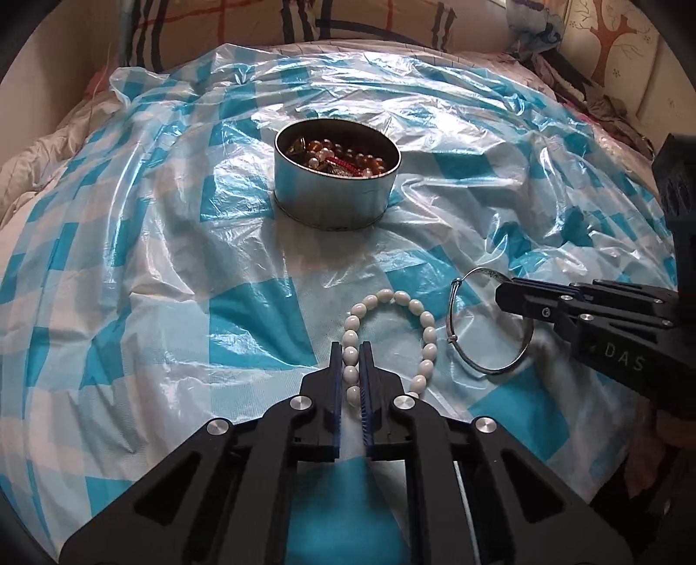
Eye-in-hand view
### What's the distance from my viewpoint to the spot at x=350, y=154? [meters] Leave out the unit.
0.211

### Looking from the camera, how much further away is the spot at x=343, y=92 than the spot at x=125, y=224? [meters] Leave out the unit.
0.130

### Is the camera more than 0.2 metres away from the spot at x=386, y=394? (yes/no)
No

